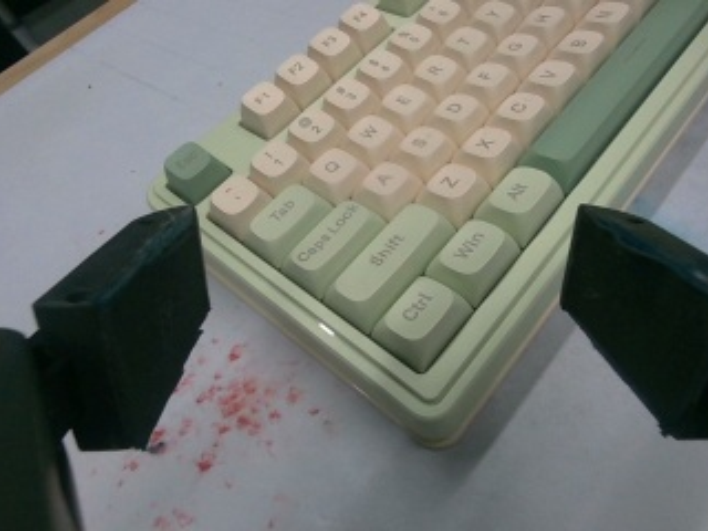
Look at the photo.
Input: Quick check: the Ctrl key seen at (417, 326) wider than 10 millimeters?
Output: Yes.
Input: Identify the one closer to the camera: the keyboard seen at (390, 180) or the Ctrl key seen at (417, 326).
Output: The Ctrl key.
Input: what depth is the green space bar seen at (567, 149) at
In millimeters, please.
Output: Roughly 144 millimeters.
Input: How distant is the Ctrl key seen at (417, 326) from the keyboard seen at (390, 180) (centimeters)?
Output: Roughly 5.2 centimeters.
